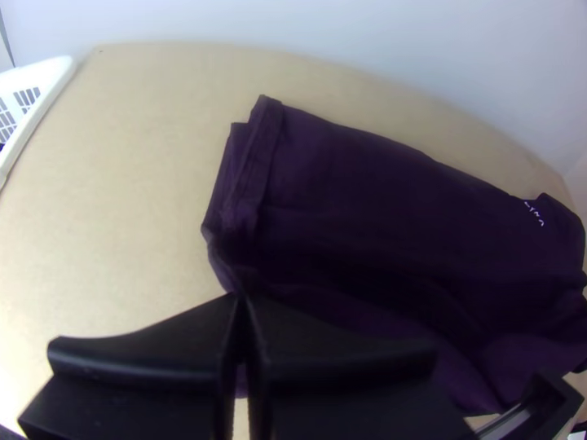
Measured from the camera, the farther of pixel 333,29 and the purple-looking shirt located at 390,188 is pixel 333,29.
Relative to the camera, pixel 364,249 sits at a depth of 21.3 centimeters.
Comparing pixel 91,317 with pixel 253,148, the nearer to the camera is pixel 91,317.
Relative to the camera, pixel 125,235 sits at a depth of 18.8 centimeters.
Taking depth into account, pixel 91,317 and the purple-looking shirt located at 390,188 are 27.3 centimeters apart.
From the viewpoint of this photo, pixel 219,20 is 39.9 centimeters away.
